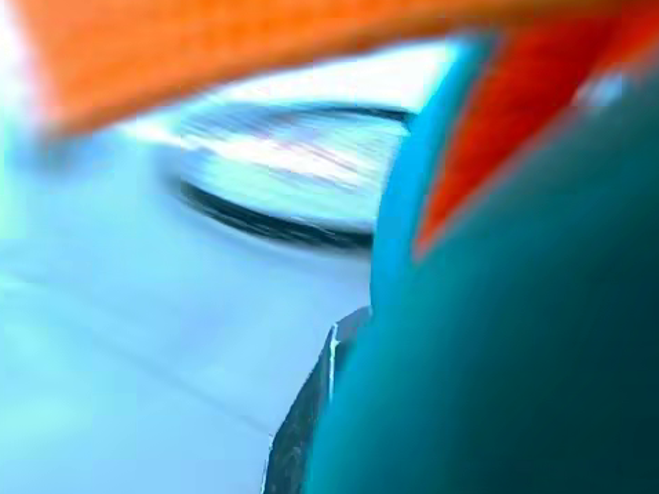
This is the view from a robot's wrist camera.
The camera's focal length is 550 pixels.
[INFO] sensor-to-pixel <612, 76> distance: 6.6 cm.
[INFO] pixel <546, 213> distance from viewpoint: 6.6 cm.
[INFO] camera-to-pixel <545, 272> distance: 6.6 cm.
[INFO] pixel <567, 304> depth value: 6.6 cm.
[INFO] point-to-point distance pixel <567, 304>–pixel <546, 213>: 1.2 cm.
